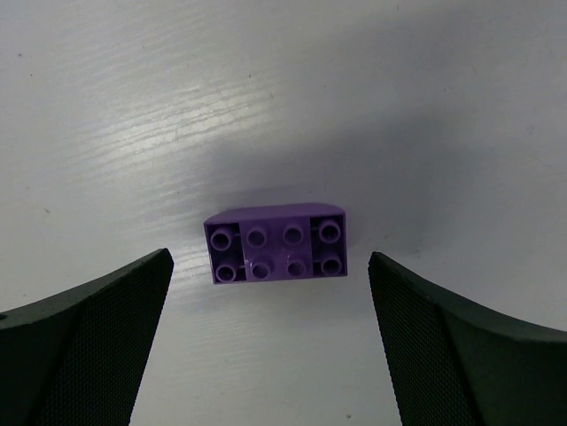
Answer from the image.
grip width for the purple eight-stud plastic brick (centimeters):
3
the purple eight-stud plastic brick longest visible dimension (centimeters):
6
